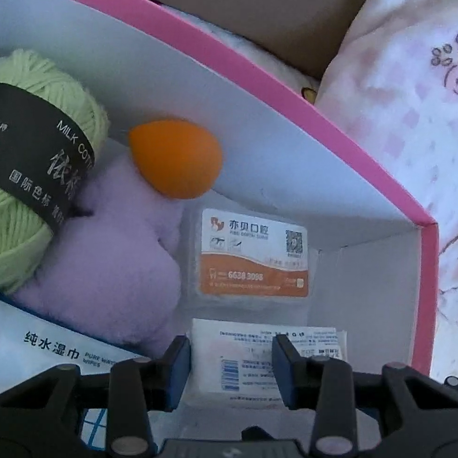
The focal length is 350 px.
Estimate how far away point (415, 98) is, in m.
0.204
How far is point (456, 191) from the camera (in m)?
0.241
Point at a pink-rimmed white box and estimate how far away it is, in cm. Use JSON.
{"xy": [389, 181], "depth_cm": 17.6}
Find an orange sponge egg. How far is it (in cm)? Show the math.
Location: (177, 160)
Edge pixels: (131, 158), (222, 158)
Apparent span = 222 − 131 = 91 px
Real span ≈ 4.8 cm
Depth = focal length × real span / apparent span = 350 × 4.8 / 91 = 18.5 cm
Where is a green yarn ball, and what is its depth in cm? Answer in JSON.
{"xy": [6, 172], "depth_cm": 10.8}
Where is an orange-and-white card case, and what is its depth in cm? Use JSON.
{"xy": [254, 260], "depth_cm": 20.8}
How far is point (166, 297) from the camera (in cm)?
18.2
